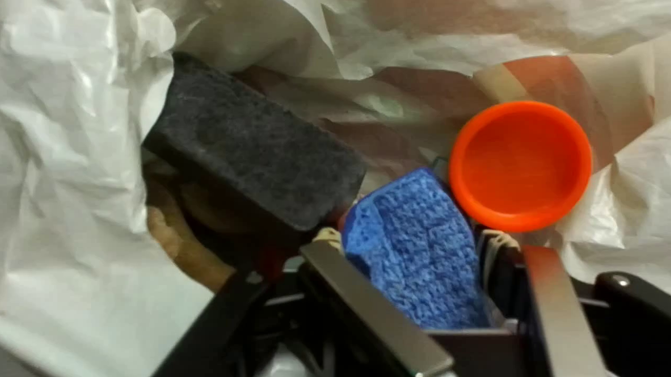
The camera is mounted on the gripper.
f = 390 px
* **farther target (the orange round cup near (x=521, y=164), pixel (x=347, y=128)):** Pixel (x=347, y=128).
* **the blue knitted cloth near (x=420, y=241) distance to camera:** 14.8 centimetres.
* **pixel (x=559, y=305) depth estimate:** 8.9 centimetres.
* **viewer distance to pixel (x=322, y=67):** 20.4 centimetres.
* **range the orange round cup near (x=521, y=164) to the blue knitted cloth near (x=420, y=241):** 5.1 centimetres.
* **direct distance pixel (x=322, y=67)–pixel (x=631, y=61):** 14.5 centimetres.
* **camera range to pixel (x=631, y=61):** 17.5 centimetres.
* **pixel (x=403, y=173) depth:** 21.6 centimetres.
